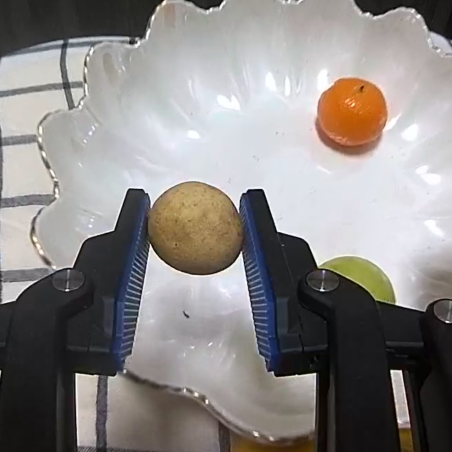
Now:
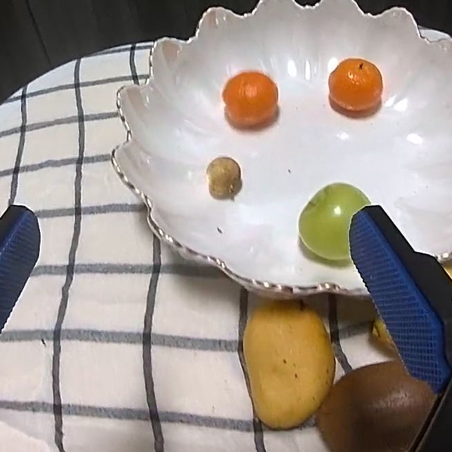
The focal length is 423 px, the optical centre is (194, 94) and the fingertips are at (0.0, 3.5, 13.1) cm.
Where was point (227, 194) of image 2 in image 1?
[193, 260]
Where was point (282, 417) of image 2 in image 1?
out of view
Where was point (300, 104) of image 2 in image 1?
[280, 129]
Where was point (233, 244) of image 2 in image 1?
[207, 336]
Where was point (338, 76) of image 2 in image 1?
[332, 100]
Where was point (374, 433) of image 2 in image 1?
out of view
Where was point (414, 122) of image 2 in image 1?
[425, 154]
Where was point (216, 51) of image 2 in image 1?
[174, 58]
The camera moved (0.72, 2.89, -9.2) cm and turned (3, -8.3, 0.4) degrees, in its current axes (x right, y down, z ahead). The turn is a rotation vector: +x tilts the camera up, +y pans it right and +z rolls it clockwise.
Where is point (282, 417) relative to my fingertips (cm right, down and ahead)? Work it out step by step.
In image 1: out of view, so can't triangulate
Depth by eye ≈ 16.9 cm
Right of the camera ≈ 4.6 cm
Down from the camera ≈ 16.8 cm
Offset = (right, down, depth) - fingertips = (4.6, 16.8, 16.9) - (0.0, 3.5, 13.1) = (4.6, 13.3, 3.8) cm
Would the fingertips close on that exact spot? no
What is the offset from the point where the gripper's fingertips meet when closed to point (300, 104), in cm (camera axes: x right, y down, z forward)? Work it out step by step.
In image 1: (280, 129)
Lens distortion: small
With the camera's turn undone = (280, 129) rotated by (-3, 8.3, -0.4) degrees = (347, 153)
Disparity in y = 153 - 104 = 49 px
Pixels from centre = 153 - 94 = 59 px
Depth = (focal length × move down - pixels from centre × move ahead) / disparity = (423 × 2.89 - 59 × (-9.2)) / 49 = (1222.47 - (-542.8)) / 49 = 1765.27 / 49 = 36.0 cm
Right of the camera ≈ 9.2 cm
Down from the camera ≈ 0.8 cm
Offset = (right, down, depth) - fingertips = (9.2, 0.8, 36.0) - (0.0, 3.5, 13.1) = (9.2, -2.7, 22.9) cm
Would the fingertips close on that exact spot? no
